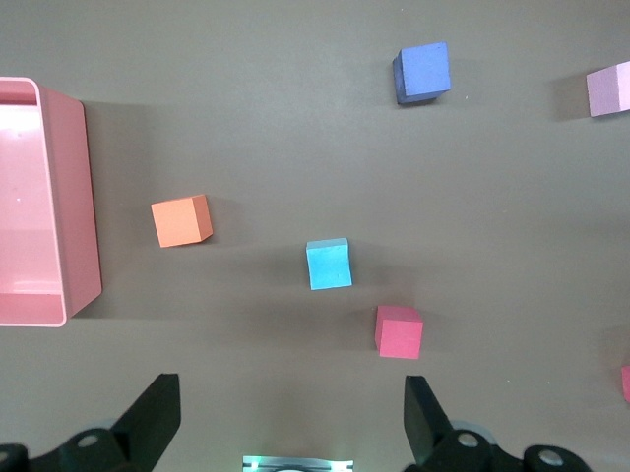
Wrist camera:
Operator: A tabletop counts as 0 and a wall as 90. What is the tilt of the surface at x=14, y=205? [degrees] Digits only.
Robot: 1
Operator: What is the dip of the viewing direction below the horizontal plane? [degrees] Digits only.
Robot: 79
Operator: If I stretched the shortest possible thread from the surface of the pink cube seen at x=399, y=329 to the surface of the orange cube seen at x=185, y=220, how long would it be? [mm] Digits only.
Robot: 276
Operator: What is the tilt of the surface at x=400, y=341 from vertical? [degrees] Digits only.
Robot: 88
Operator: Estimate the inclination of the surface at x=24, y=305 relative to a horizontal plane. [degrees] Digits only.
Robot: 87
